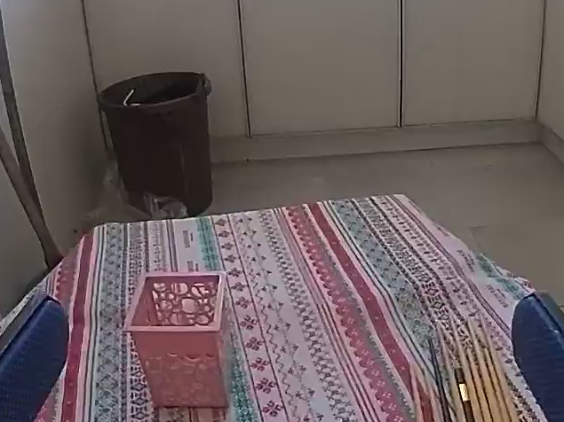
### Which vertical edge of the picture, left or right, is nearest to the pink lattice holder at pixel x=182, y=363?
left

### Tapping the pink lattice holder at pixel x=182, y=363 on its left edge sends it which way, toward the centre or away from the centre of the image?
toward the centre

